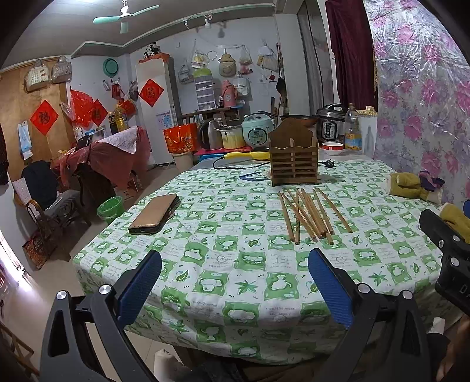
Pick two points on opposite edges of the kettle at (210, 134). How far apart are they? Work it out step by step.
Physical size ≈ 15.5 cm
Edge pixels: (198, 137), (220, 132)
Size in pixels = √((220 - 198)² + (137 - 132)²) = 23 px
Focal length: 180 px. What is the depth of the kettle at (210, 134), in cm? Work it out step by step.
Distance = focal length · physical size / size in pixels = 180 · 15.5 / 23 = 121.3 cm
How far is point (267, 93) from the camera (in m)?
2.24
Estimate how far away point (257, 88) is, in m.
2.22
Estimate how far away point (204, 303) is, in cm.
19.8
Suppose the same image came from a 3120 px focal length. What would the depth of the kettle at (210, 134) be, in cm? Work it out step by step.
Distance = focal length · physical size / size in pixels = 3120 · 15.5 / 23 = 2102.6 cm
